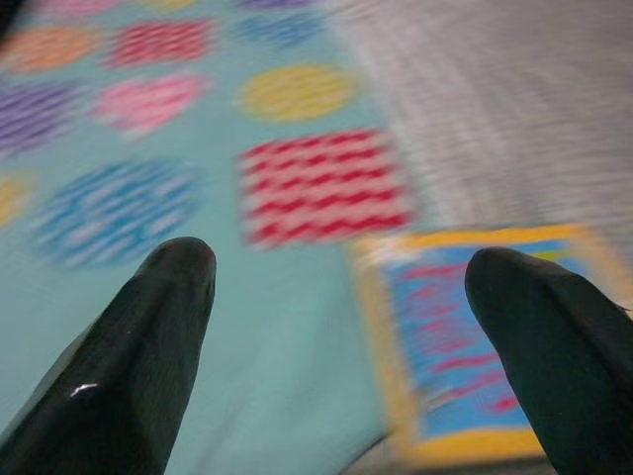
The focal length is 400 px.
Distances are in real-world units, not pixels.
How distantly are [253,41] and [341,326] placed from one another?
0.470 meters

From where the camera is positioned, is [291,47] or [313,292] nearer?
[313,292]

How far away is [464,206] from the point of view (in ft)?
1.131

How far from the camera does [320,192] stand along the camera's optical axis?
1.145ft

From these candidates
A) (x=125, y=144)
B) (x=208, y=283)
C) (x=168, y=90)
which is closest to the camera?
(x=208, y=283)

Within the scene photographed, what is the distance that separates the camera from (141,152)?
0.391m

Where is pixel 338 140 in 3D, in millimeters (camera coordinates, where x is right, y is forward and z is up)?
(16, 402, 98)

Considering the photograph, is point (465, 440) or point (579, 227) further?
point (579, 227)

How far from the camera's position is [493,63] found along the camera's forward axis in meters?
0.523

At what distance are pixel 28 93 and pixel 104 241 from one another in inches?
11.44

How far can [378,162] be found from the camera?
37.8 cm

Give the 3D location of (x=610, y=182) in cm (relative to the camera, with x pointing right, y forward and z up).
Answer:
(26.4, 36.9, 5.1)

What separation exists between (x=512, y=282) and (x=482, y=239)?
24.3cm

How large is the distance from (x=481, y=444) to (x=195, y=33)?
615 mm

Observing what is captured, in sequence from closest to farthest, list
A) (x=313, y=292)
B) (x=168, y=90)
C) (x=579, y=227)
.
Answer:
(x=313, y=292)
(x=579, y=227)
(x=168, y=90)

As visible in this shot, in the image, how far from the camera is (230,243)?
30.8cm

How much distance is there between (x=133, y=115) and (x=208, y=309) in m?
0.416

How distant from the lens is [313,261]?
0.295 m

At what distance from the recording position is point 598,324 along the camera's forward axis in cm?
6.4

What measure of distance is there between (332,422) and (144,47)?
0.556m

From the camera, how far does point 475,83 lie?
0.486 metres

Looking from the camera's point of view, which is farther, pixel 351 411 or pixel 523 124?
pixel 523 124

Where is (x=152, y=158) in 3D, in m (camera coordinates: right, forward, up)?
(-0.164, 0.383, 0.076)
